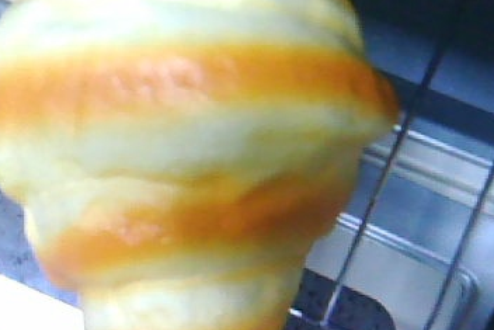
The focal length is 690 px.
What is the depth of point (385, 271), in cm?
19.8
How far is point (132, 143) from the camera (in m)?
0.12
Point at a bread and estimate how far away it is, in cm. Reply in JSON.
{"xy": [181, 143], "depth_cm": 11.7}
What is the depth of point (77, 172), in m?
0.12
